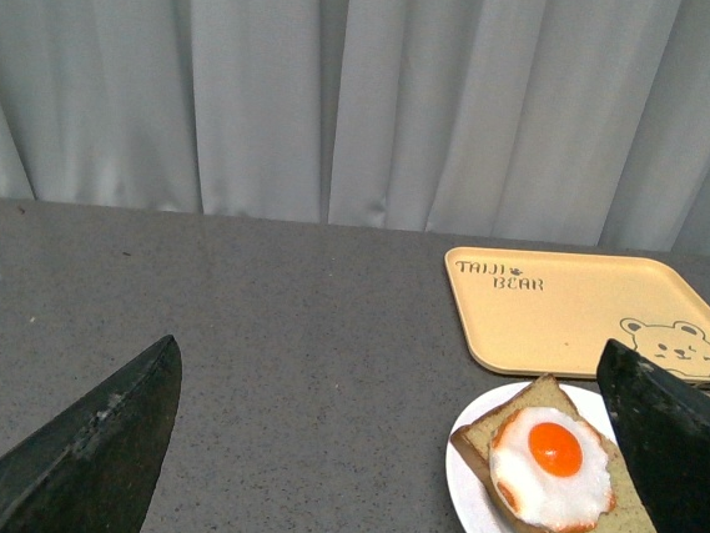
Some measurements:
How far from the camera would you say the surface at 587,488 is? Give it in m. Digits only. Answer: 0.344
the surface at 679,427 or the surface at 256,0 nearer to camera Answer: surface at 679,427
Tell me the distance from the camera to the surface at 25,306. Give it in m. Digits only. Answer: 0.527
